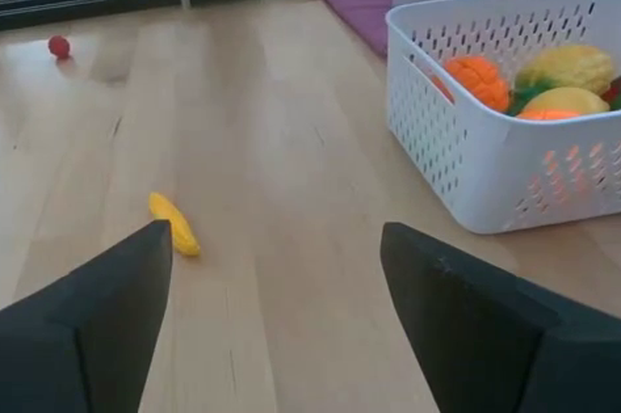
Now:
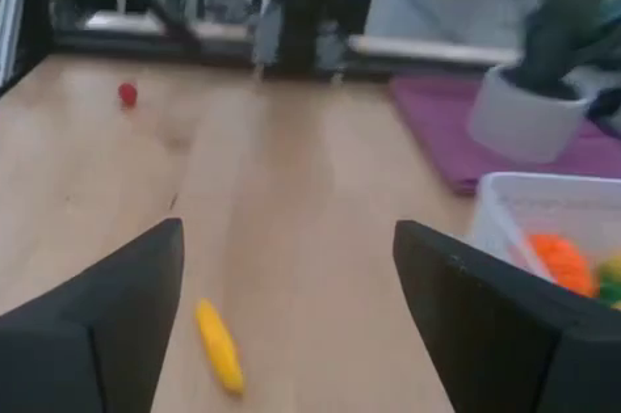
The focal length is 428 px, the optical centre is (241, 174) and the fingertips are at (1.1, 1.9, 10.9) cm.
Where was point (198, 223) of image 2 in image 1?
[142, 141]
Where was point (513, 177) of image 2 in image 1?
[408, 8]
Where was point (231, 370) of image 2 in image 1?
[184, 238]
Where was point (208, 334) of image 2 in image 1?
[160, 217]
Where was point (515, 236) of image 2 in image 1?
[427, 64]
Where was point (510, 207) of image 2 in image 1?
[418, 41]
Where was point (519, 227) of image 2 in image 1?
[430, 56]
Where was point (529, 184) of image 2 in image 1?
[425, 11]
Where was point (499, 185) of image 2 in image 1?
[398, 19]
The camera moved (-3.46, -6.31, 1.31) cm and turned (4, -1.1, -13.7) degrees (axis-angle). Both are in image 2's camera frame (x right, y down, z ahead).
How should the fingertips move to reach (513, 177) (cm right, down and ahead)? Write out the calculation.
Match in image 1: (408, 8)
Lens distortion: small
Without the rotation = (408, 8) rotated by (-4, 1.1, 13.7) degrees = (445, 84)
Shift in y = 84 - 177 = -93 px
Pixels from centre = 84 - 174 = -90 px
Depth = (focal length * move down - pixels from centre * move ahead) / shift = (428 * (-6.31) - (-90) * 1.31) / (-93) = (-2700.68 - (-117.9)) / (-93) = -2582.78 / (-93) = 27.8 cm
Right of the camera ≈ 17.9 cm
Down from the camera ≈ 0.2 cm
Offset = (right, down, depth) - fingertips = (17.9, 0.2, 27.8) - (1.1, 1.9, 10.9) = (16.8, -1.7, 16.9) cm
Between the fingers? no
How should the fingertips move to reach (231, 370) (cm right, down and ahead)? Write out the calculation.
Match in image 1: (184, 238)
Lens distortion: small
Without the rotation = (184, 238) rotated by (-4, 1.1, 13.7) degrees = (174, 254)
Shift in y = 254 - 370 = -116 px
Pixels from centre = 254 - 174 = 80 px
Depth = (focal length * move down - pixels from centre * move ahead) / shift = (428 * (-6.31) - 80 * 1.31) / (-116) = (-2700.68 - 104.8) / (-116) = -2805.48 / (-116) = 24.2 cm
Right of the camera = (x - centre x) * depth / focal length = (231 - 241) * 24.2 / 428 = -0.6 cm
Down from the camera = (y - centre y) * depth / focal length = (370 - 174) * 24.2 / 428 = 11.1 cm
Offset = (right, down, depth) - fingertips = (-0.6, 11.1, 24.2) - (1.1, 1.9, 10.9) = (-1.7, 9.2, 13.3) cm
Between the fingers? no
